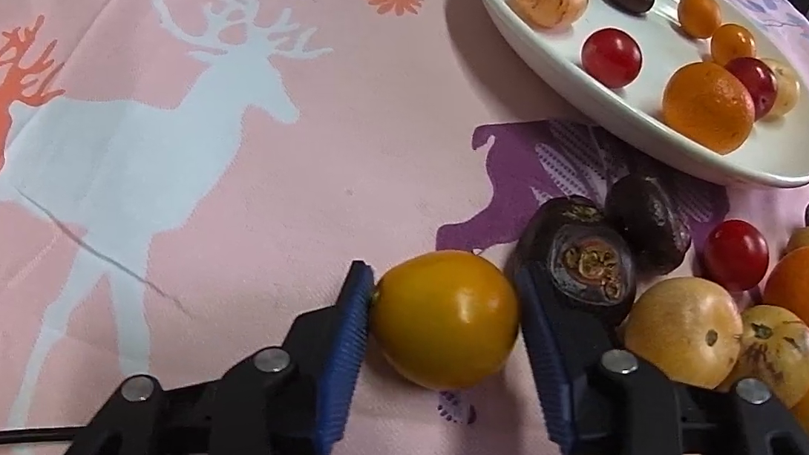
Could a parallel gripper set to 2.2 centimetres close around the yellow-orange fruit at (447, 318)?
No
